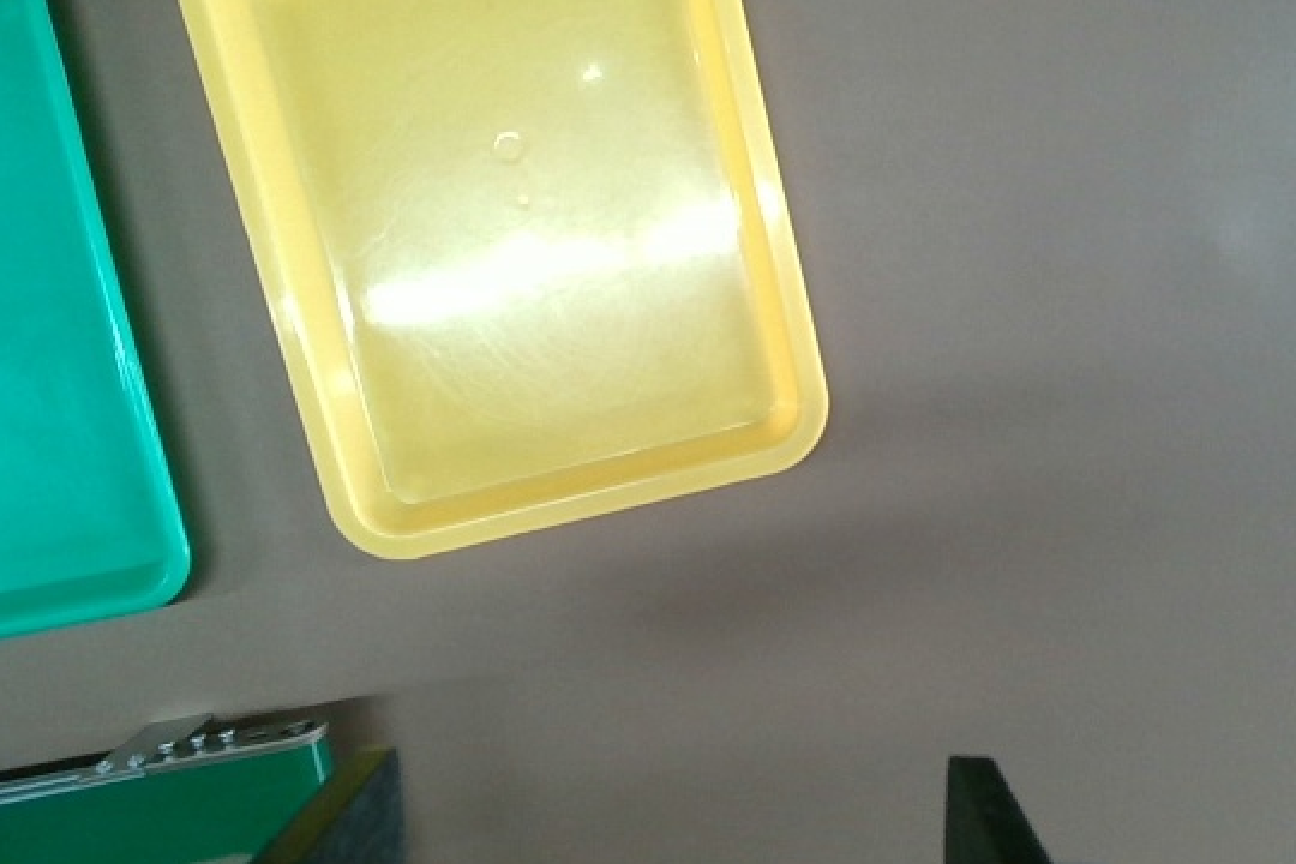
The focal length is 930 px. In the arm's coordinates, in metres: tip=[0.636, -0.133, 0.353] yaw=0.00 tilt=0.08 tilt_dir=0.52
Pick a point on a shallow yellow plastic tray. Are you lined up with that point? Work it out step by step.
Shallow yellow plastic tray: at (481, 70)
Spot straight below the gripper: (678, 499)
Offset right in the image: about -0.099 m
Offset up in the image: about 0.228 m
Image right, in the arm's axes = (cos(yaw), sin(yaw)) = (cos(0.00), sin(0.00)) = (1.000, 0.000)
Image up, in the arm's axes = (-sin(yaw), cos(yaw)) = (0.000, 1.000)
Move = offset right * image right + offset up * image up = -0.099 * (1.000, 0.000) + 0.228 * (0.000, 1.000) = (-0.099, 0.228) m
New position = tip + move = (0.636, -0.133) + (-0.099, 0.228) = (0.537, 0.095) m
Distance to move = sqrt((-0.099)^2 + 0.228^2) = 0.249 m
Lined up (within 0.02 m)? 0.249 >= 0.02, so no
